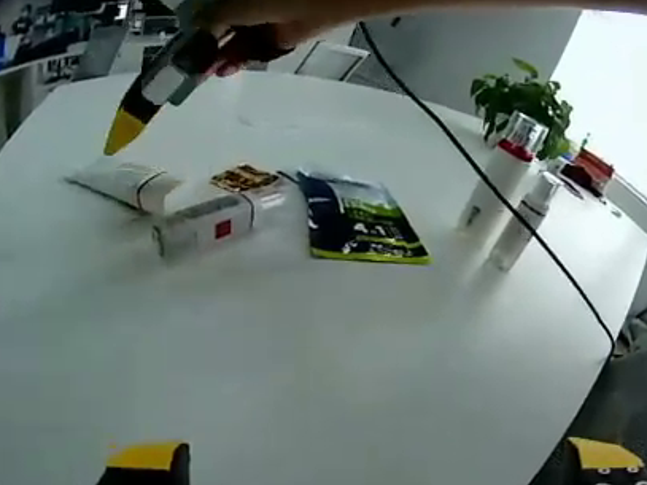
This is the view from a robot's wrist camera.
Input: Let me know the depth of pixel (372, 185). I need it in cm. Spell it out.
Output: forty-three centimetres
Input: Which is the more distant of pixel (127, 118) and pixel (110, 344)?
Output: pixel (127, 118)
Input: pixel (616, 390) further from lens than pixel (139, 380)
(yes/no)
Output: yes
